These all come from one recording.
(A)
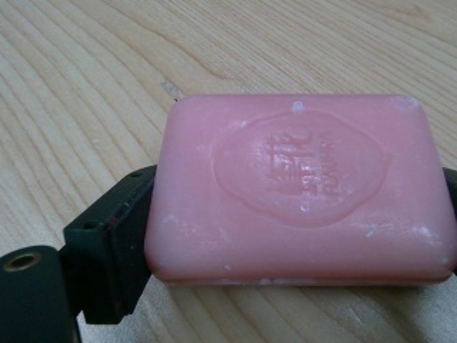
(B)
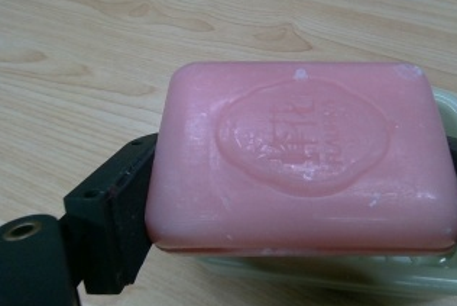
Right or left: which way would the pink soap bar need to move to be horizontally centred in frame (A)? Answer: Left.
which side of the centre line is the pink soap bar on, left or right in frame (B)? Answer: Right.
